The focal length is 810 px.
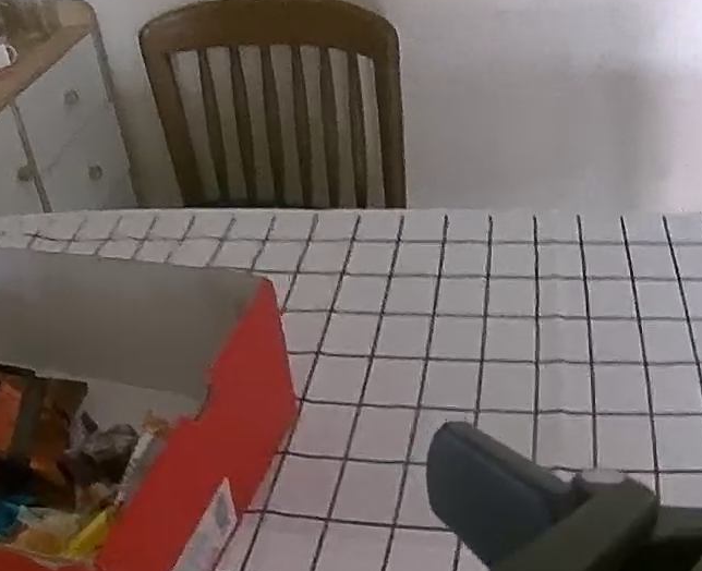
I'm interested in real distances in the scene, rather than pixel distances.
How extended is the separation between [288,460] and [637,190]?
3.345 feet

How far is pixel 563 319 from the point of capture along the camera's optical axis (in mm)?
558

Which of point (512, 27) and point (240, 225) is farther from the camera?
point (512, 27)

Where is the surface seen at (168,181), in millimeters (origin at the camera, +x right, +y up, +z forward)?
(-321, 184, 1404)

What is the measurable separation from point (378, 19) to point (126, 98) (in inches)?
19.24

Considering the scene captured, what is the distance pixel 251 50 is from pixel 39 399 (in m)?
0.884

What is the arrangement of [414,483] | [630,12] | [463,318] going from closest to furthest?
1. [414,483]
2. [463,318]
3. [630,12]

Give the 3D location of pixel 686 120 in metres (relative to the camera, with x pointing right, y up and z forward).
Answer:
(0.558, 0.254, 1.230)

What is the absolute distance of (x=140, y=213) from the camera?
73.0cm

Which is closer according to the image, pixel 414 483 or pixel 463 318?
pixel 414 483

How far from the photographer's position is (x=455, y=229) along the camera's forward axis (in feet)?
2.172

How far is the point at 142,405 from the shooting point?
0.523 m

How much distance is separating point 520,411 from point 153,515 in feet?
0.806

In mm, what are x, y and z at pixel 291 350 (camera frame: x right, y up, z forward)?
(-41, -45, 560)

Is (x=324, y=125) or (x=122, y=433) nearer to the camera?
(x=122, y=433)

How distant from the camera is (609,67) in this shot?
1.198 m

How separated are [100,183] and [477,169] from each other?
621 mm

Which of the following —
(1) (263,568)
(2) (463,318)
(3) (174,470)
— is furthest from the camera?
(2) (463,318)

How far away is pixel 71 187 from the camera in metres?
1.177

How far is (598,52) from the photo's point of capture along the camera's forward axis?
1186 millimetres

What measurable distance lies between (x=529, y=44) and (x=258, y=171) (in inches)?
19.43

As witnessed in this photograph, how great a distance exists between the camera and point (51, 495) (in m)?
0.449

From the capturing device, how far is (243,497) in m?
0.441
